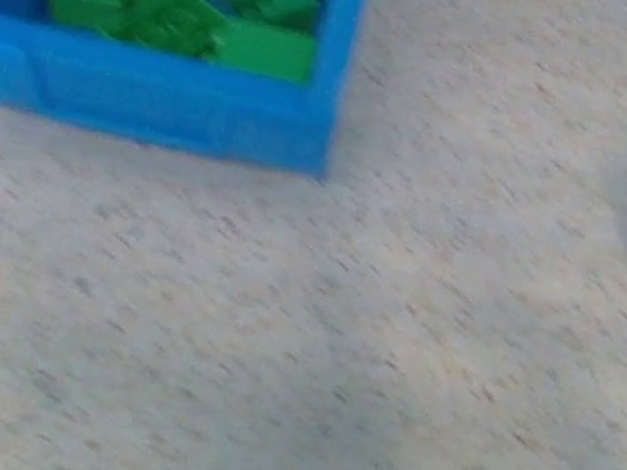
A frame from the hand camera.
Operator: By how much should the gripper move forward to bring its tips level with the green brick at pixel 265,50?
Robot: 0.225 meters
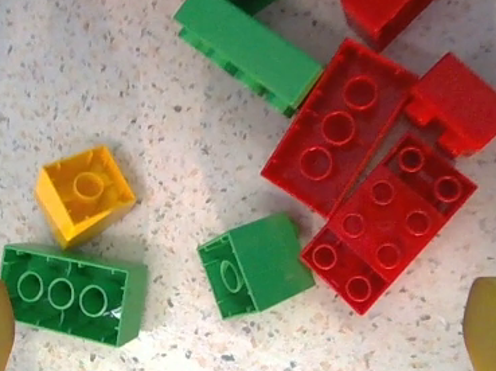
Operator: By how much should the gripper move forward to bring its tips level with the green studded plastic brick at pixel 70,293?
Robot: 0.105 meters
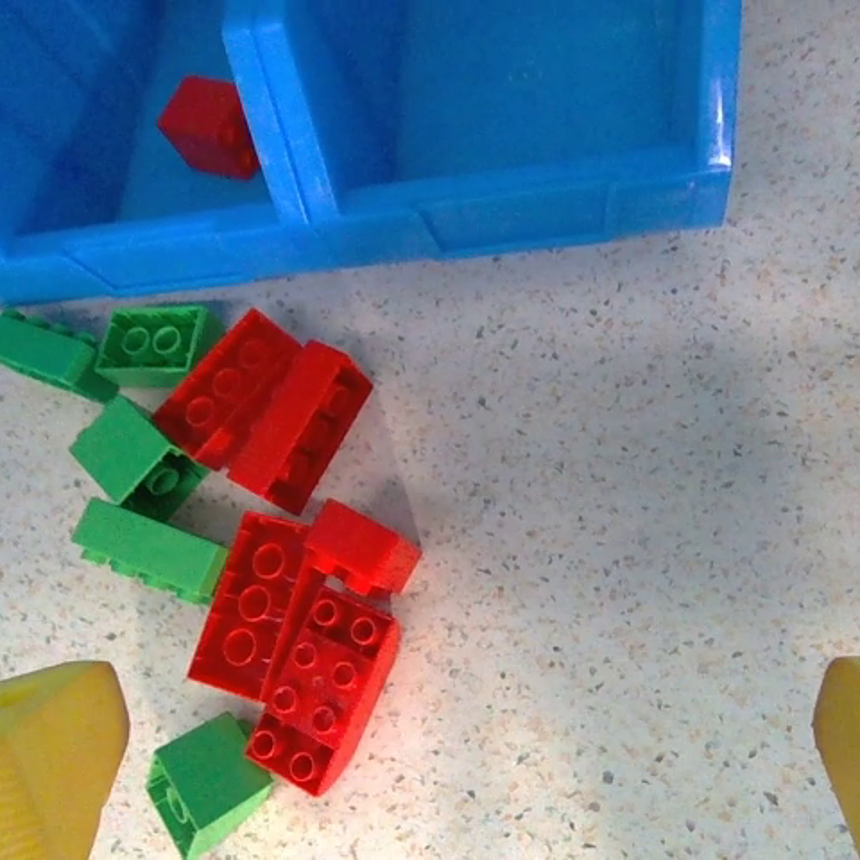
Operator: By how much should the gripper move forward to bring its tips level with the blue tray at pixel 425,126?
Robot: 0.301 meters
